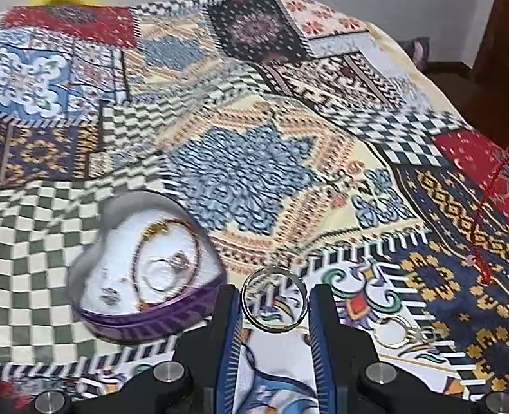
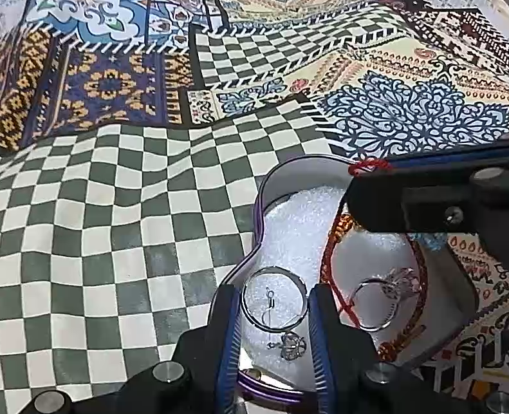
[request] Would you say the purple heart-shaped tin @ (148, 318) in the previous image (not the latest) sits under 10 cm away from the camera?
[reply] No.
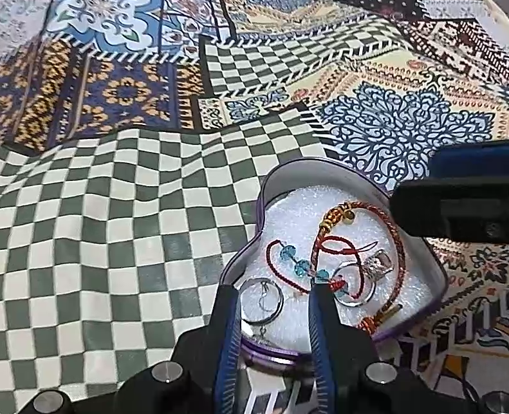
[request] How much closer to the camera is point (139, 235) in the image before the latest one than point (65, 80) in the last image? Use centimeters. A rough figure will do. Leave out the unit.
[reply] 12
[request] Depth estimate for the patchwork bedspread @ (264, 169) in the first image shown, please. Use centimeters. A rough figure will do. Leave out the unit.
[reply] 32
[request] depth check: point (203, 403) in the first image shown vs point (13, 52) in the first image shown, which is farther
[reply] point (13, 52) in the first image shown
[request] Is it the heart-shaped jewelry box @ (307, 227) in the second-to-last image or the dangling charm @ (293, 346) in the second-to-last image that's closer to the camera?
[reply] dangling charm
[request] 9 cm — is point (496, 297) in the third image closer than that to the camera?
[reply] No.
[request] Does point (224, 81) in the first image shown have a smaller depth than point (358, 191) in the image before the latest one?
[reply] No.
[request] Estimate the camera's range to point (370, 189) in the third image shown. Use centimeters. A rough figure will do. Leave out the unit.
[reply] 19
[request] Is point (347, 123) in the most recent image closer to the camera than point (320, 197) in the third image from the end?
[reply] Yes.
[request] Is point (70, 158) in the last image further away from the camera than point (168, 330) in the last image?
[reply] Yes.
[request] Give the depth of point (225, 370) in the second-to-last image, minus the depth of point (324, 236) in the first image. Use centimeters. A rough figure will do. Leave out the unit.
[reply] -17
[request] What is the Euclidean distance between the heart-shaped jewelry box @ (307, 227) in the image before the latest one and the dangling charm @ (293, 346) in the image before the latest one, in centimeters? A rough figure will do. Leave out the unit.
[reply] 5
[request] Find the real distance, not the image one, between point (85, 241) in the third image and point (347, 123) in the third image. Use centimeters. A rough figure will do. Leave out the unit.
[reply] 17
